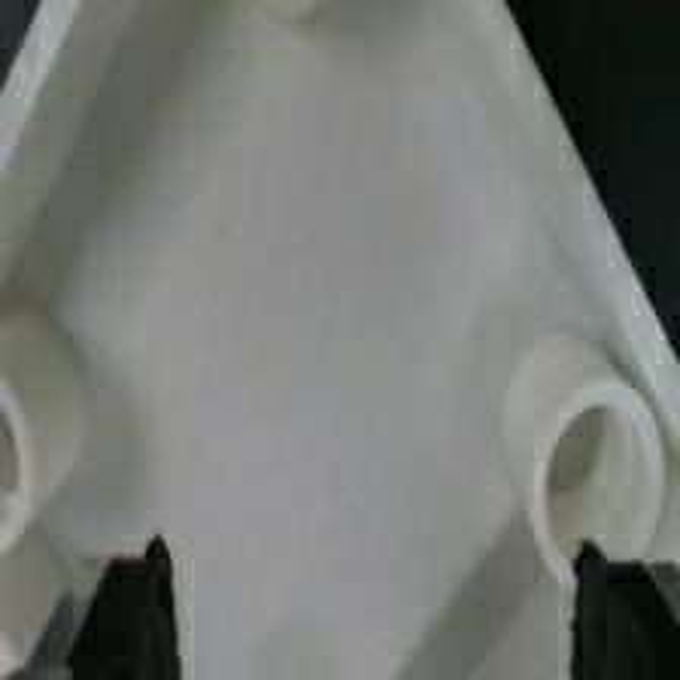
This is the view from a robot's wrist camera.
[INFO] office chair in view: No
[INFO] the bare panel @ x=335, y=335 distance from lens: 148 millimetres
